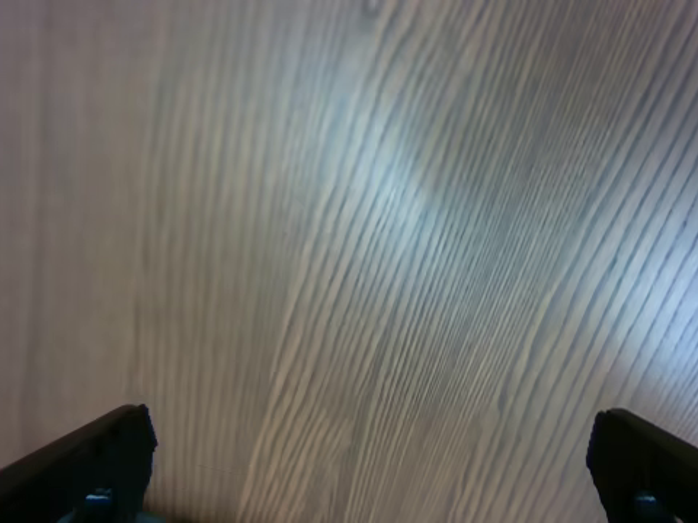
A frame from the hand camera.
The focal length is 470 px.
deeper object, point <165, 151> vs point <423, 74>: Point <165, 151>
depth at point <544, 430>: 34 cm
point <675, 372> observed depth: 30 cm
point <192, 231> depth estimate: 34 cm
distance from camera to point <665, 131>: 26 cm
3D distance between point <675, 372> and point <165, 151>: 37 cm
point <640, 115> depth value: 26 cm
